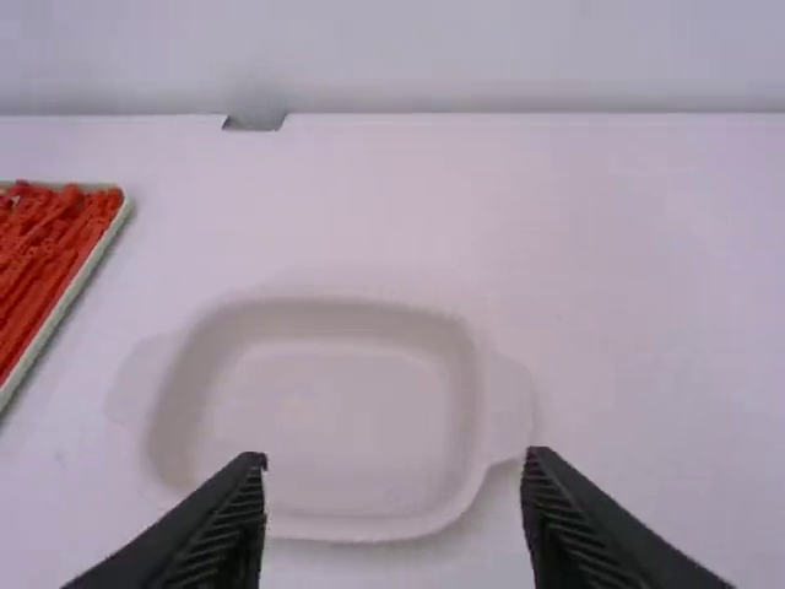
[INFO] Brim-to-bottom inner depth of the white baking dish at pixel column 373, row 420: 1.5 inches
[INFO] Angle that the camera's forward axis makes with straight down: 38 deg
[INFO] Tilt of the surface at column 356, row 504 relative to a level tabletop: 9 deg
